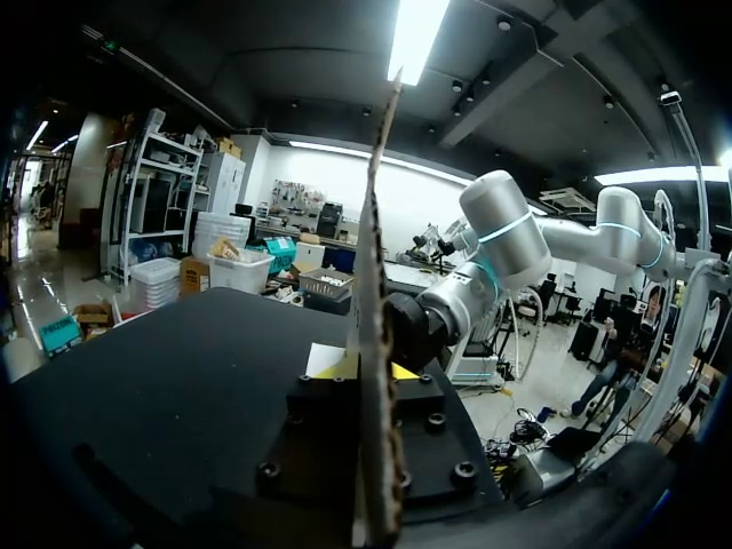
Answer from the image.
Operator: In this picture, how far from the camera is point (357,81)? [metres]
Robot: approximately 2.98 meters
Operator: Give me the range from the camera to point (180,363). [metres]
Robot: approximately 0.28 meters
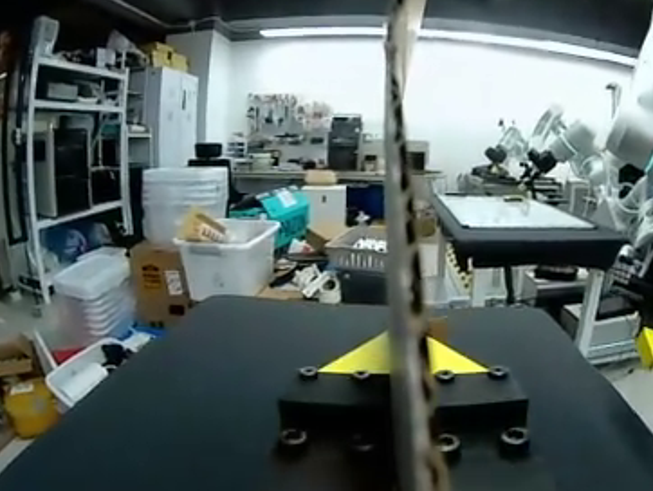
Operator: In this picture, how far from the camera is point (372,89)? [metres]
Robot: approximately 4.70 meters
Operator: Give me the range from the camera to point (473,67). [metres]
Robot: approximately 4.46 meters
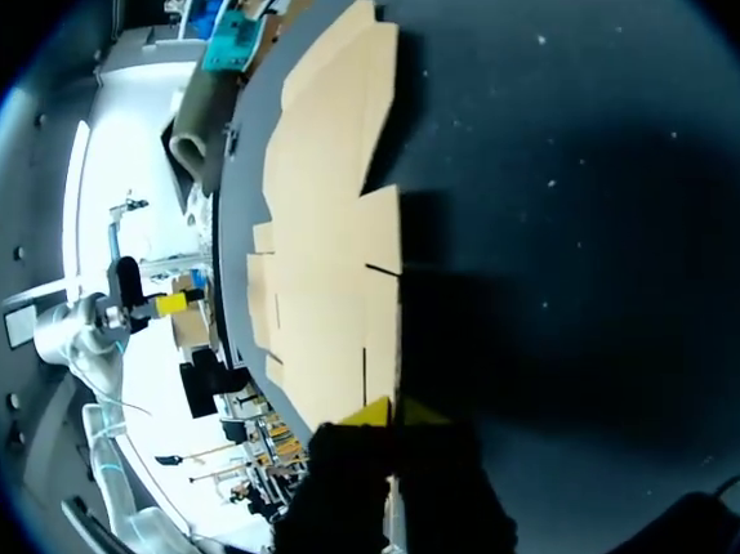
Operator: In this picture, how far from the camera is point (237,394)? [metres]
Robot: approximately 2.47 meters
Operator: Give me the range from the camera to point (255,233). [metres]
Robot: approximately 0.36 meters
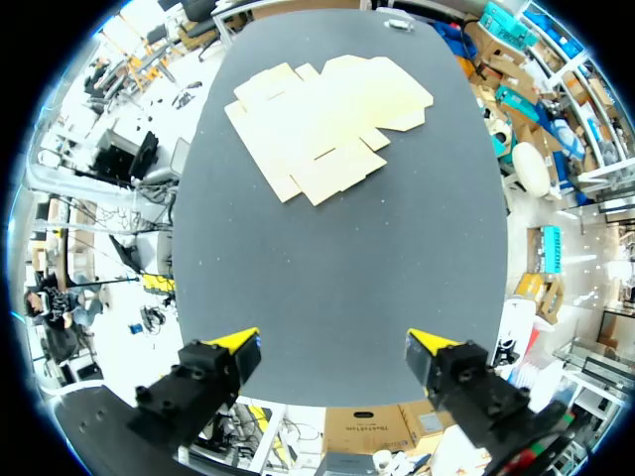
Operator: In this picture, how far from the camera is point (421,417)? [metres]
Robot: approximately 0.26 meters
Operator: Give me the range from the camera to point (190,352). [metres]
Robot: approximately 0.06 meters
